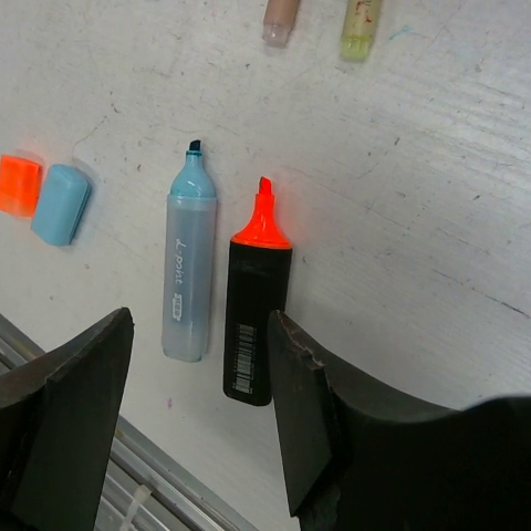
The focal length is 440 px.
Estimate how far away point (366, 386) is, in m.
0.084
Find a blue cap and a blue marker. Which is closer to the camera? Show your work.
Blue cap: at (65, 188), depth ~ 22.1 cm
Blue marker: at (190, 198), depth ~ 19.2 cm
Compare the depths: 19.2 < 22.1
Answer: blue marker
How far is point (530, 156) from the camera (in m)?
0.144
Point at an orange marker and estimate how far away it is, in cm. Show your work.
Location: (259, 251)
Edge pixels: (240, 401), (270, 182)
Span in the image = sqrt((270 - 240)**2 + (401 - 182)**2) = 221 px
Physical span ~ 9.8 cm
Distance = focal length * physical span / span in the image = 440 * 9.8 / 221 = 19.5 cm
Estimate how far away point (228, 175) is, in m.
0.196
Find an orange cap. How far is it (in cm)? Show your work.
Location: (19, 174)
Edge pixels: (15, 215), (22, 159)
Span in the image = sqrt((22 - 15)**2 + (215 - 159)**2) = 56 px
Physical span ~ 3.2 cm
Distance = focal length * physical span / span in the image = 440 * 3.2 / 56 = 25.1 cm
